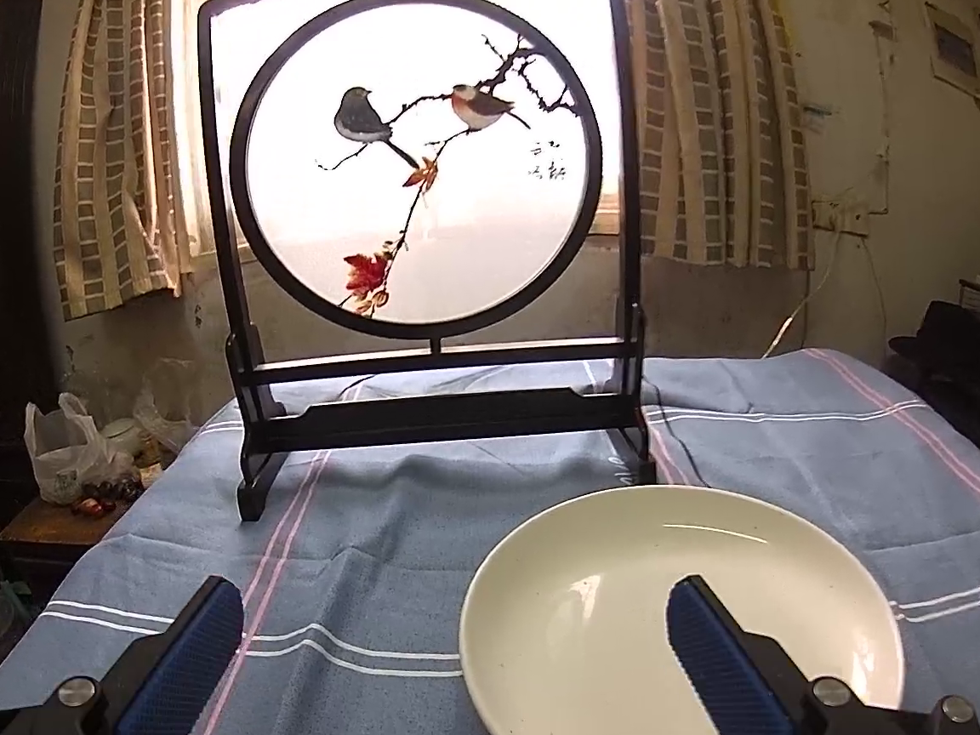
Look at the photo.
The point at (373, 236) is 8.1 in above the tabletop.
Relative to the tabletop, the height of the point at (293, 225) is 8.8 in.
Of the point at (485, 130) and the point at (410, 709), the point at (485, 130) is higher.
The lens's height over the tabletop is 9.4 in.
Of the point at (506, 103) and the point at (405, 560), the point at (506, 103) is higher.
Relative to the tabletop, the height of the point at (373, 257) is 7.4 in.
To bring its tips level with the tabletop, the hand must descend 5.8 in.
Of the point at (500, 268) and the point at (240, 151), the point at (240, 151) is higher.
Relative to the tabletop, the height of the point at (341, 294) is 6.3 in.
